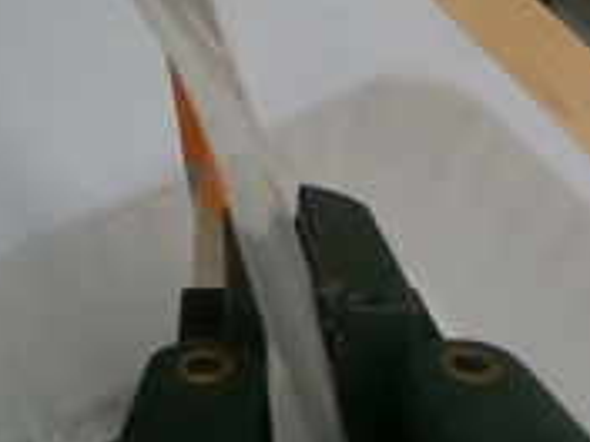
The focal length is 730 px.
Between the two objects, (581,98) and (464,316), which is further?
(581,98)

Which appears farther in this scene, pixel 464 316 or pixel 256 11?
pixel 256 11

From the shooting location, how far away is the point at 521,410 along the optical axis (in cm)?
6.7

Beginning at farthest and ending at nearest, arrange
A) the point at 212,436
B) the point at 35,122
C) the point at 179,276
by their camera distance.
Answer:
1. the point at 35,122
2. the point at 179,276
3. the point at 212,436

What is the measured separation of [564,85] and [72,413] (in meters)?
0.268

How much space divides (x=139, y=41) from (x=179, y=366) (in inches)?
11.49

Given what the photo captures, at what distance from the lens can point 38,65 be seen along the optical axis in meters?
0.327

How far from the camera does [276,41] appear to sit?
0.346 metres

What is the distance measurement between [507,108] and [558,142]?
2.6 cm

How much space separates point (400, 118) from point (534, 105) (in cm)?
14.3

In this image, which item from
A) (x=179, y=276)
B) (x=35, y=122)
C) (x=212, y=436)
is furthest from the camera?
(x=35, y=122)

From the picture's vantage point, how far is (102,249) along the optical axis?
18.7cm

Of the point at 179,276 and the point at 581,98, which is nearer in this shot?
the point at 179,276

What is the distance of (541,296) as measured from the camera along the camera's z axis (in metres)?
0.216

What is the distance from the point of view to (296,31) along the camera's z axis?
0.350 metres

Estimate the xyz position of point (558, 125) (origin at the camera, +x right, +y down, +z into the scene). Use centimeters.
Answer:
(11.6, -4.3, 33.6)

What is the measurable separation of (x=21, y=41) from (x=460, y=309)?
23.2 cm

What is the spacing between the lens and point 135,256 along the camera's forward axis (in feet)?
0.649

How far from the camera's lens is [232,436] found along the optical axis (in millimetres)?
63

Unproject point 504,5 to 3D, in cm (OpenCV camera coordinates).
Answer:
(10.7, -11.2, 38.5)

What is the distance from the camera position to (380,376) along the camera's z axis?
78 millimetres

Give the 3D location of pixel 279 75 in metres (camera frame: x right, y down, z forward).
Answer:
(-0.008, -0.067, 0.335)
